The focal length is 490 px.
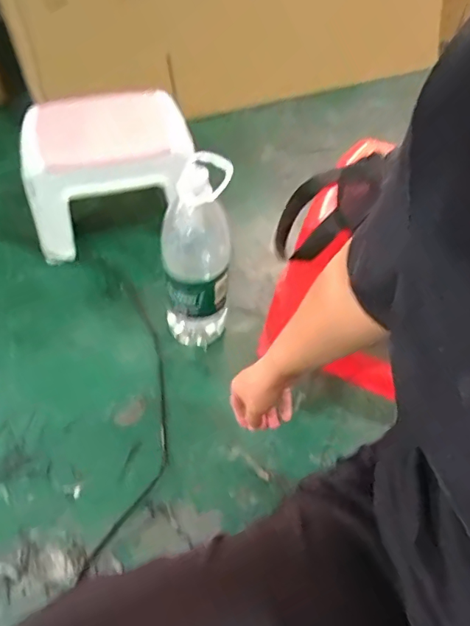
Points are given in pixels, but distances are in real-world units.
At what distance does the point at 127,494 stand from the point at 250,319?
0.352m

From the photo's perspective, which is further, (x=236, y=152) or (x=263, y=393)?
(x=236, y=152)

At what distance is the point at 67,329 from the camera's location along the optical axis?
2.839 feet

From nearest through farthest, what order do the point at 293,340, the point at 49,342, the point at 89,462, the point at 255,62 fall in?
the point at 293,340 < the point at 89,462 < the point at 49,342 < the point at 255,62

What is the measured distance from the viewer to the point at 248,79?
4.657 ft

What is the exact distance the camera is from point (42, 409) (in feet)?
2.552

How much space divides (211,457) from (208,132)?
0.790 metres

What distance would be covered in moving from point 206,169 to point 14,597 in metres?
0.598

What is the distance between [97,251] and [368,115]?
2.713ft

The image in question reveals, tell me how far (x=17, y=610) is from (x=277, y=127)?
1.127m

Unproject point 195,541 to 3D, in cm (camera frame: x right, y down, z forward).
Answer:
(-5.3, 31.0, 66.5)

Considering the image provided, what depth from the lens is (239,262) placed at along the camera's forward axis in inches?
38.27

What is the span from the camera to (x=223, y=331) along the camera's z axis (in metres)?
0.858

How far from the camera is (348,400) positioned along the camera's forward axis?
793 millimetres

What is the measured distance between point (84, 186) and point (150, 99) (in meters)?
0.240

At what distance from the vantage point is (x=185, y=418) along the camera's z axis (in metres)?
0.744

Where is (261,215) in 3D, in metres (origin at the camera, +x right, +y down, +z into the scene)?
(0.060, -0.224, 1.126)

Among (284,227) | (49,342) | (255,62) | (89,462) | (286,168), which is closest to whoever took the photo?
(284,227)

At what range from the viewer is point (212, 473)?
2.344 ft

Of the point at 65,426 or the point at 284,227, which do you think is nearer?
the point at 284,227

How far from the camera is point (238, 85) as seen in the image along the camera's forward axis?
4.610 ft

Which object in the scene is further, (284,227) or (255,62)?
(255,62)

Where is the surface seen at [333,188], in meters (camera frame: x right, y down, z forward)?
(0.128, -0.163, 0.641)
